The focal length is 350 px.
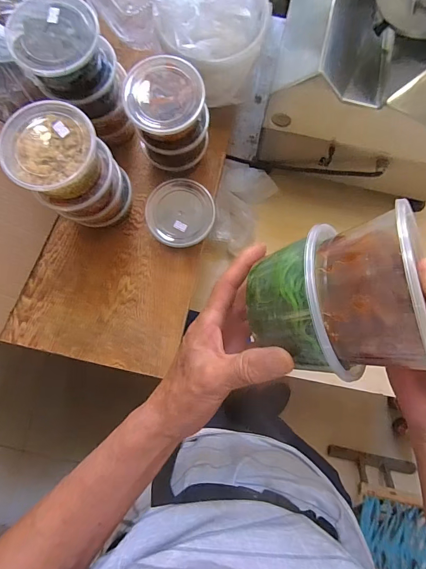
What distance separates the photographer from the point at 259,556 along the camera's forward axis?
265 mm

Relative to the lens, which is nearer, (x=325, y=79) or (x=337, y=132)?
(x=325, y=79)

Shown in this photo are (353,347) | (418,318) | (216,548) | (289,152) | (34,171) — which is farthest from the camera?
(289,152)

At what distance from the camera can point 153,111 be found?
0.484m

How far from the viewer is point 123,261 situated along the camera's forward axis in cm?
62.4

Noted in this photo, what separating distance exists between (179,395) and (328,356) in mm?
117

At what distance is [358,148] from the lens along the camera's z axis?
2.219 feet

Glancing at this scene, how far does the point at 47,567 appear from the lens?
0.282 meters

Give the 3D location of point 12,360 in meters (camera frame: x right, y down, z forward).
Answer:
(-0.829, 0.315, 1.463)

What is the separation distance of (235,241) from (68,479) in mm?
575

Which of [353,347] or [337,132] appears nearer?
[353,347]

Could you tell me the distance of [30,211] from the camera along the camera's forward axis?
0.624m

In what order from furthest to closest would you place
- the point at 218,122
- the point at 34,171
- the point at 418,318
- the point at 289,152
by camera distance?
the point at 289,152 > the point at 218,122 > the point at 34,171 > the point at 418,318

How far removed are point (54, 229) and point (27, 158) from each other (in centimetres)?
22.5

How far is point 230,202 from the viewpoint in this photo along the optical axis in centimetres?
76.3

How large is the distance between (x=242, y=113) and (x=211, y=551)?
83.5 centimetres

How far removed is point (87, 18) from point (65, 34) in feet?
0.115

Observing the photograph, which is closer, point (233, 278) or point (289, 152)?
point (233, 278)

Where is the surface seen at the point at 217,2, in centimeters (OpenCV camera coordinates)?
(0.7, -42.7, 52.1)

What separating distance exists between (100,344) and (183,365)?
0.382 m

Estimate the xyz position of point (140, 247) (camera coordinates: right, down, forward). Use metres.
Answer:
(-0.129, -0.067, 0.626)

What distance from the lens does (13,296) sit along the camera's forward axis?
633 millimetres

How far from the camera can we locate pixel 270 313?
235mm
